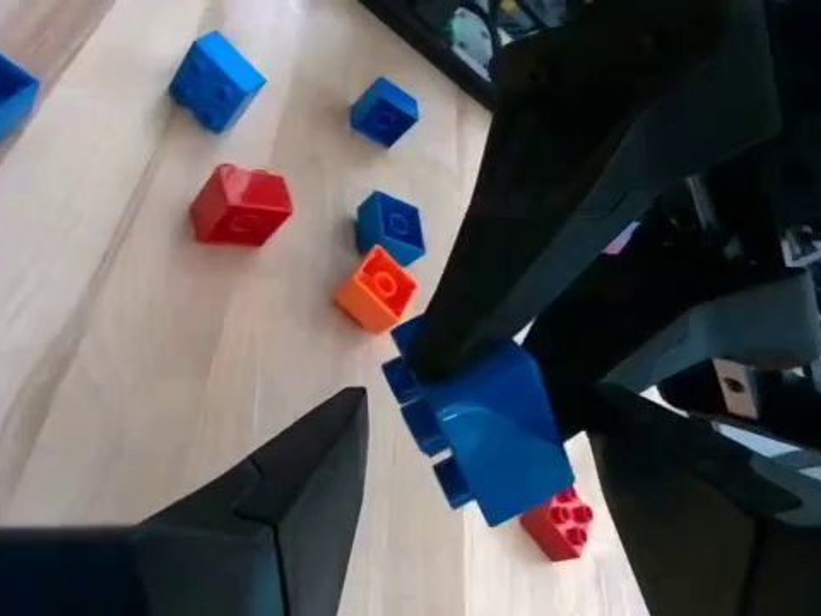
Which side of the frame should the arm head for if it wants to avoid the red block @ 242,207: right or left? right
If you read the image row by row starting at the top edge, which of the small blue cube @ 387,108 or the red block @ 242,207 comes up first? the small blue cube
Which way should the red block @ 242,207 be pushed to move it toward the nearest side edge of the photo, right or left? left
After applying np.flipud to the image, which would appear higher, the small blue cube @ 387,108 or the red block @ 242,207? the red block
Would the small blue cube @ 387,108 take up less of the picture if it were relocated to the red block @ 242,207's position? no
